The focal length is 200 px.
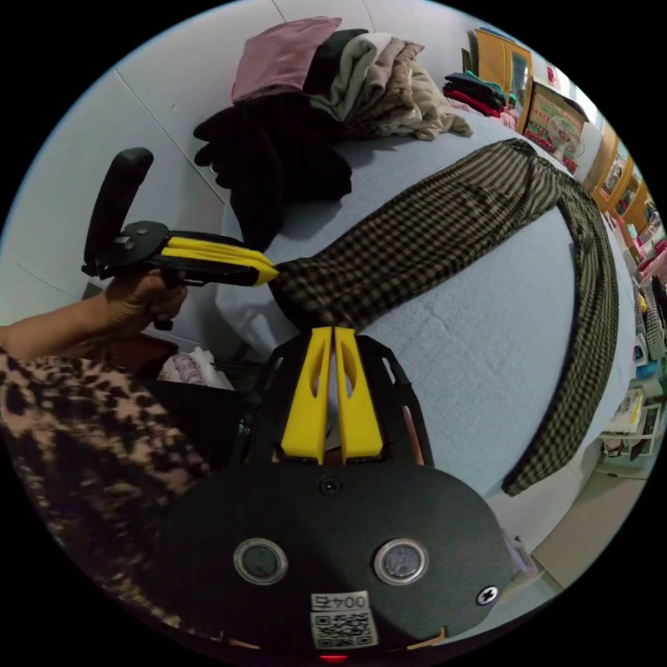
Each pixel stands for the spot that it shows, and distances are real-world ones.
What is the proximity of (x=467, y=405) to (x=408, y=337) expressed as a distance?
0.413 feet

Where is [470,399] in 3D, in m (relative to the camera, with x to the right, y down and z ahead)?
(0.184, 0.081, 0.218)

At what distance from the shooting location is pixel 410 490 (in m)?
0.04

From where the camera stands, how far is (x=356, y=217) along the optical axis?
1.013 feet

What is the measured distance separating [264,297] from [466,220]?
0.38 meters

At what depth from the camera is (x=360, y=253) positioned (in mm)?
284

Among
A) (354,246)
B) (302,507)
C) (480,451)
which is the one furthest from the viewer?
(354,246)

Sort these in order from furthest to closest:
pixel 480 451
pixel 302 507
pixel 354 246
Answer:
pixel 354 246, pixel 480 451, pixel 302 507

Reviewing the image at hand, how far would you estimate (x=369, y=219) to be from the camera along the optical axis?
0.954 feet

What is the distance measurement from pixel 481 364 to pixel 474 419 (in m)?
0.08

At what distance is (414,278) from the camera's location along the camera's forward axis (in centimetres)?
24.8

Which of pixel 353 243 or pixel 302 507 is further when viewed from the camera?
pixel 353 243

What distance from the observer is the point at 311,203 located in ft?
1.11

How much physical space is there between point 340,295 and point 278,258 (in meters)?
0.15

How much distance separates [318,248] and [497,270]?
1.003 ft

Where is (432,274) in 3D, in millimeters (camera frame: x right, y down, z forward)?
(139, -91, 246)

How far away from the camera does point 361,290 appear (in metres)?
0.25

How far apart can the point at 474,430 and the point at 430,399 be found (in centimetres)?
8.1

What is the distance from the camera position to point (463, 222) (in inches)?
10.35

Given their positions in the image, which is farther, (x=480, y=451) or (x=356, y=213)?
(x=356, y=213)

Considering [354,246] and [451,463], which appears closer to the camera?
[451,463]

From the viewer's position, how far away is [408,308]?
0.26 meters

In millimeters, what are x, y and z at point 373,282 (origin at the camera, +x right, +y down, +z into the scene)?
(54, -77, 257)
